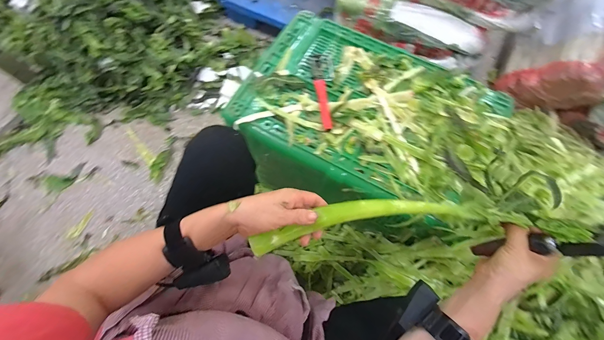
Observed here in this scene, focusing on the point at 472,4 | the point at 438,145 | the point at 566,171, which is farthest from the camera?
the point at 472,4

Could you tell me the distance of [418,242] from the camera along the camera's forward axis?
1.959 feet

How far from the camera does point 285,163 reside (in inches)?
25.49

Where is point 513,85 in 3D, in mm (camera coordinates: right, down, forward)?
(799, -320, 1013)

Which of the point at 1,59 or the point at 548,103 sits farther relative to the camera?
the point at 1,59

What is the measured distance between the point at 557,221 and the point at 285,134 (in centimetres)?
46.3

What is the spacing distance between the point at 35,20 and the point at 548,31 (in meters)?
1.88

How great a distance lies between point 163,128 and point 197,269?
77.9cm

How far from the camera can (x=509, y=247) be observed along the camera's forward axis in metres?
0.38

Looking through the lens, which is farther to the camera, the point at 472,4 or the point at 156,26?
the point at 156,26

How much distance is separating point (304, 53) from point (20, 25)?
45.14 inches

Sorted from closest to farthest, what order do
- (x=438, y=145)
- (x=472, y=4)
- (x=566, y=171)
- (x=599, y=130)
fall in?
(x=438, y=145) < (x=566, y=171) < (x=472, y=4) < (x=599, y=130)

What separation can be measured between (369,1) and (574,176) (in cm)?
71.1

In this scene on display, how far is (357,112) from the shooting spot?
0.60 meters

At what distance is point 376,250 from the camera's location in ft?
2.23

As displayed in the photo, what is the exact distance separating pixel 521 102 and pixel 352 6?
0.73m

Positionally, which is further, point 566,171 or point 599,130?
point 599,130

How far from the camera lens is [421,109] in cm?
61.2

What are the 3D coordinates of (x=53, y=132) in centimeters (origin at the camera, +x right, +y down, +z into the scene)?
(-88.0, -13.1, 95.3)

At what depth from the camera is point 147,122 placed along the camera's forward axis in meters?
0.98

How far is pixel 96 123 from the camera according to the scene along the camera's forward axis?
964 mm

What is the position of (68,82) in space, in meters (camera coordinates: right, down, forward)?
(-0.855, -0.320, 0.984)

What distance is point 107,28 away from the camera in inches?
34.95
